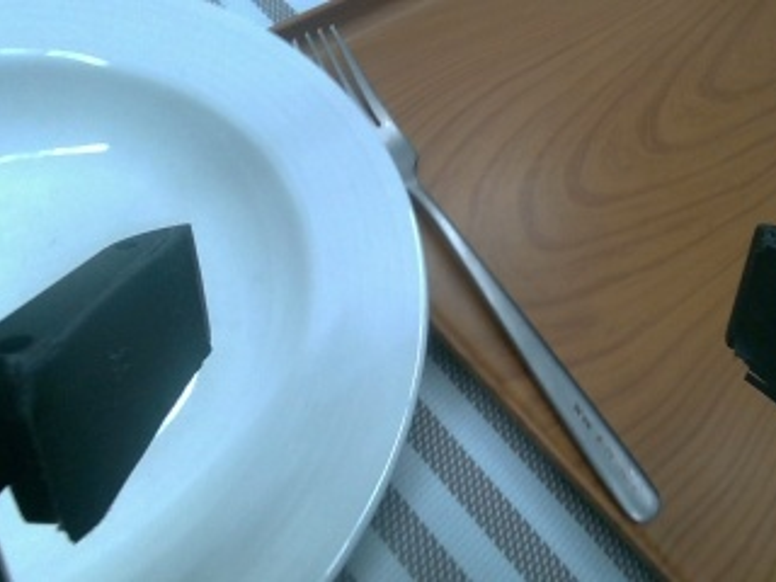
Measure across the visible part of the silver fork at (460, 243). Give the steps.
Physical span: about 20.9 cm
Opposite edges: (313, 34), (652, 516)
Span in the image = sqrt((652 - 313)^2 + (516 - 34)^2) = 589 px
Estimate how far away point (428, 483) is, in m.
0.15
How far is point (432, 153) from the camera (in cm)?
19.6
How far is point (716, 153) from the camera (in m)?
0.22
